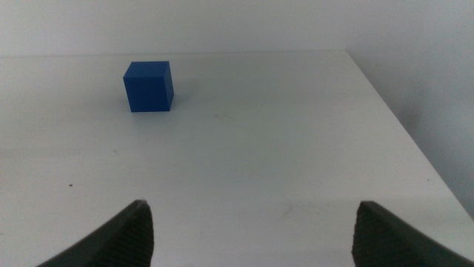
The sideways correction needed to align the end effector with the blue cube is 122 millimetres left.
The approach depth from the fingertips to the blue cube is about 323 millimetres.
